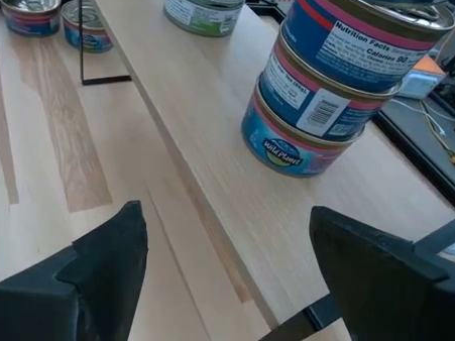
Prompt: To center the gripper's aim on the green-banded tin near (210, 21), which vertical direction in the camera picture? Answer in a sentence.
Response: Go up to aim at the green-banded tin near (210, 21).

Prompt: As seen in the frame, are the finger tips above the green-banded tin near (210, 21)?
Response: No.

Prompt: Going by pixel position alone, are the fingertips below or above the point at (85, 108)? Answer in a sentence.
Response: The fingertips appear below the point at (85, 108) in the image.

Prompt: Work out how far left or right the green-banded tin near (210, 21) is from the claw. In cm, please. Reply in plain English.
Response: 0.3 cm left to line up with the green-banded tin near (210, 21).

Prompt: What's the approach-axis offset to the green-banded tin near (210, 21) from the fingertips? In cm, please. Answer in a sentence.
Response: It's 26.5 cm.

